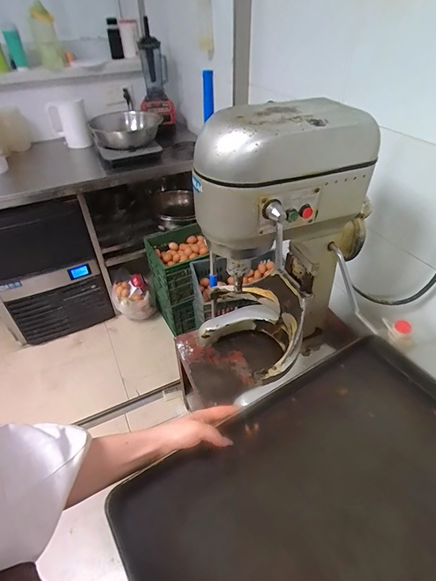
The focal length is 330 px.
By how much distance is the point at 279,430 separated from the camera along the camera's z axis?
558mm

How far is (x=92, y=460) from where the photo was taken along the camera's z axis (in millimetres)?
447

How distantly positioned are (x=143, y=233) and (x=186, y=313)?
612 millimetres

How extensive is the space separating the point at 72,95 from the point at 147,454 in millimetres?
1799

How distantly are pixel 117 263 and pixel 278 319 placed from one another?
0.988 meters

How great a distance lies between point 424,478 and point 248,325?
2.578ft

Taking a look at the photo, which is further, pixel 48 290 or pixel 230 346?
pixel 48 290

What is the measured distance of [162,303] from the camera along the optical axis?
1.869 meters

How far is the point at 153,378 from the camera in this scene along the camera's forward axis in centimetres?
167.6

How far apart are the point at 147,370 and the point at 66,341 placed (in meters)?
0.507

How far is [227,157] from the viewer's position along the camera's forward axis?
613mm

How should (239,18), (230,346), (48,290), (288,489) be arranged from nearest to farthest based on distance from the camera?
(288,489) < (230,346) < (239,18) < (48,290)

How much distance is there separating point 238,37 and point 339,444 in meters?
1.663

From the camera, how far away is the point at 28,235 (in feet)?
4.654

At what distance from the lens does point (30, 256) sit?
1483mm

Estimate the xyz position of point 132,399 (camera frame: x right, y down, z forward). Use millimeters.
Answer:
(-416, 535, 1611)

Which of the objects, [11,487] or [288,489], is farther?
[288,489]

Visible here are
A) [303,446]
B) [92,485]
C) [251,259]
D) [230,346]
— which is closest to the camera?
[92,485]

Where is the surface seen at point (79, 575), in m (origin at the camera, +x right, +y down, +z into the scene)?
(-0.472, 0.975, 1.125)

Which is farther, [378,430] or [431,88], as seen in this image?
[431,88]

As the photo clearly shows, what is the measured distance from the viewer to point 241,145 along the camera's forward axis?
0.603 m

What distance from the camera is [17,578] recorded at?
257 millimetres

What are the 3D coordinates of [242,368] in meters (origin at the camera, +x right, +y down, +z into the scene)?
(0.088, 0.279, 1.186)
